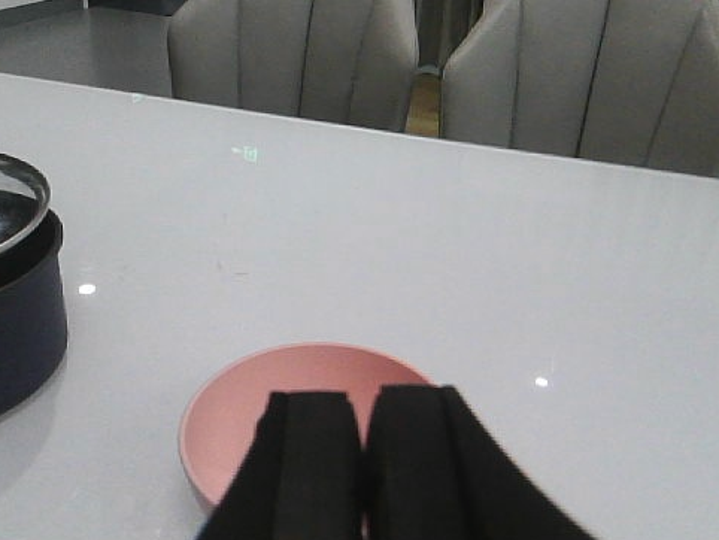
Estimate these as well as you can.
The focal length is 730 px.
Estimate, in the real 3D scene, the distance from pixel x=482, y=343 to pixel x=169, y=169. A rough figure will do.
42 centimeters

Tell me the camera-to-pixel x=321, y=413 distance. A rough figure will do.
11 centimeters

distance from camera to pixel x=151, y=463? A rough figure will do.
42 centimeters

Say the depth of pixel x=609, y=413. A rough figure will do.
47 centimeters

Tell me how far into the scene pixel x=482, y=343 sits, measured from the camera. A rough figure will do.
53 centimeters

